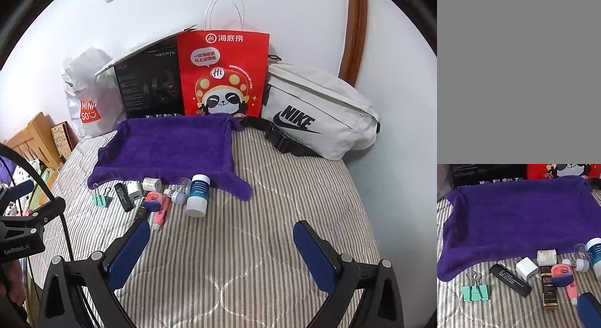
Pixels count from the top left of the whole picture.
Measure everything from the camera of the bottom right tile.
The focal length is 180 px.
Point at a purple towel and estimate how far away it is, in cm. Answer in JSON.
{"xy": [529, 217], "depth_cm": 39.8}
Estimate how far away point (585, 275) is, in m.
0.30
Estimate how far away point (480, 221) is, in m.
0.40
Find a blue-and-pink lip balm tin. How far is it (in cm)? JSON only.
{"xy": [561, 273], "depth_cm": 27.6}
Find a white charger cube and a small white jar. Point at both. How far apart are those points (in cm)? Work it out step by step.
White charger cube: pixel (526, 268), depth ≈ 29.2 cm
Small white jar: pixel (546, 257), depth ≈ 30.0 cm
Gap across the image ≈ 4.0 cm
Depth gap = 30.0 - 29.2 = 0.8 cm
Distance = √(gap across the image² + depth gap²) = √(4.0² + 0.8²) = 4.1 cm
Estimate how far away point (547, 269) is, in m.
0.30
